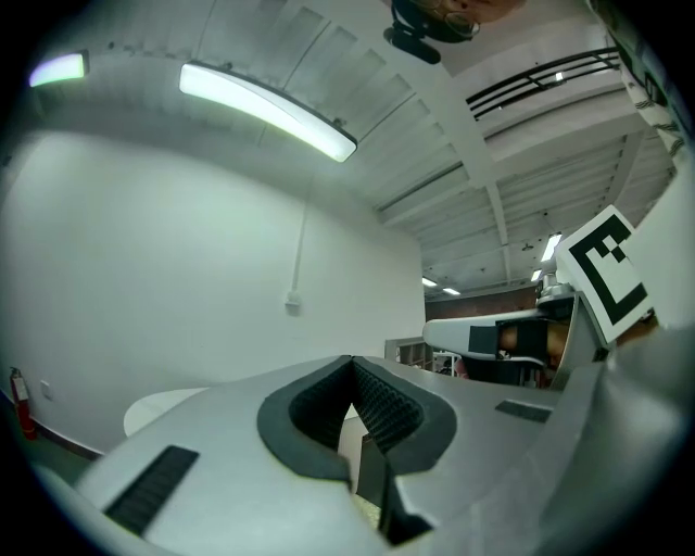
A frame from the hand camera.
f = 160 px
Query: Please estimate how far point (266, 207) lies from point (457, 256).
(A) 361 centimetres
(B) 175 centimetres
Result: (A)
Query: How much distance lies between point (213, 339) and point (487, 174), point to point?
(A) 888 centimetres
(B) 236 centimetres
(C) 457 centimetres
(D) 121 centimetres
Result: (B)
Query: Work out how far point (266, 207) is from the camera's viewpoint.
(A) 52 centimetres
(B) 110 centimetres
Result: (B)
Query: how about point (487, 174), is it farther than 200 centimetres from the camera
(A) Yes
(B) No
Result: (B)
